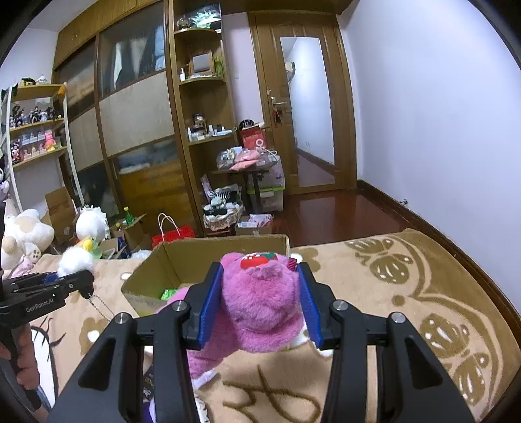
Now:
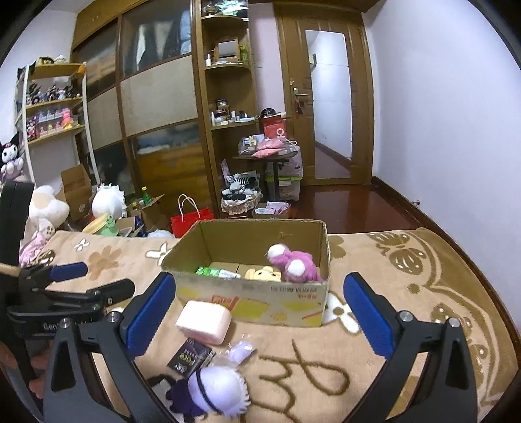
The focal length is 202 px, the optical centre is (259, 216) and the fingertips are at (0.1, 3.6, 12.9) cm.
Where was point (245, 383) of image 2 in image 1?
[205, 410]
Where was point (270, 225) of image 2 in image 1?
[231, 243]
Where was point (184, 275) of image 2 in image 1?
[141, 298]
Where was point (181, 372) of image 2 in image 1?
[145, 396]
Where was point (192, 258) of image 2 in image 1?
[157, 281]
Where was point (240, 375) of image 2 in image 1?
[200, 401]
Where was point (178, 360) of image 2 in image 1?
[144, 384]
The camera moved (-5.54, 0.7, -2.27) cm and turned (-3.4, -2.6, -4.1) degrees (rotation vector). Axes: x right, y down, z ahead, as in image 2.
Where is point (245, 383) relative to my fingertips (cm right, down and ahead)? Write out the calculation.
Match in image 1: (205, 410)
Lens distortion: too large to triangulate
Depth ~ 18.7 cm
Right of the camera ~ -1.8 cm
Down from the camera ~ 21.1 cm
From the fingertips = (right, down, depth) - fingertips = (-1.8, 21.1, 18.7) - (0.1, 3.6, 12.9) = (-1.9, 17.5, 5.8) cm
Between the fingers? no
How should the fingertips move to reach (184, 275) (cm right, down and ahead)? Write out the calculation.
Match in image 1: (141, 298)
Lens distortion: too large to triangulate
Depth ~ 26.1 cm
Right of the camera ~ -10.6 cm
Down from the camera ~ 8.3 cm
From the fingertips = (right, down, depth) - fingertips = (-10.6, 8.3, 26.1) - (0.1, 3.6, 12.9) = (-10.7, 4.7, 13.2) cm
Between the fingers? no
